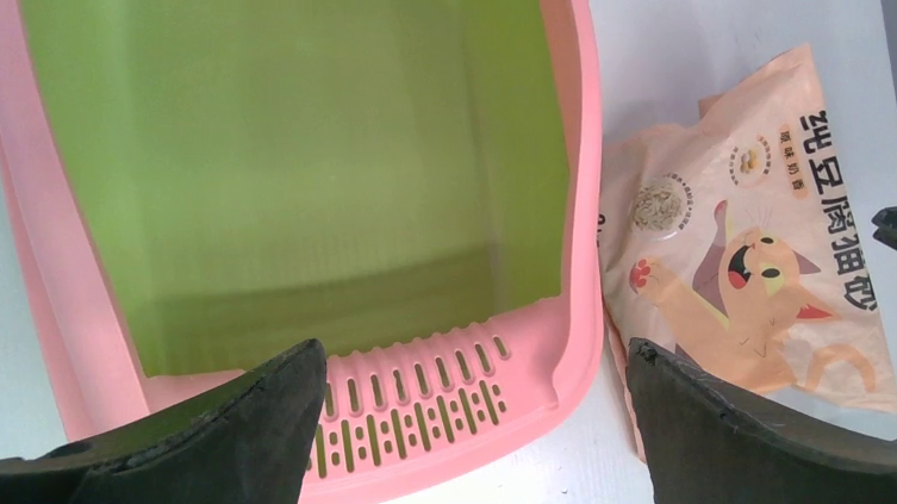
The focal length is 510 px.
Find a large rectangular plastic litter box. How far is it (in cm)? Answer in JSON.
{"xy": [300, 169], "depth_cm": 34.0}
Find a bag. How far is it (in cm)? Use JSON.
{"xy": [735, 277], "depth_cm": 37.3}
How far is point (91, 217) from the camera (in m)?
0.294
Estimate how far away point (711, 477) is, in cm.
9.5
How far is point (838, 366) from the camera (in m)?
0.372
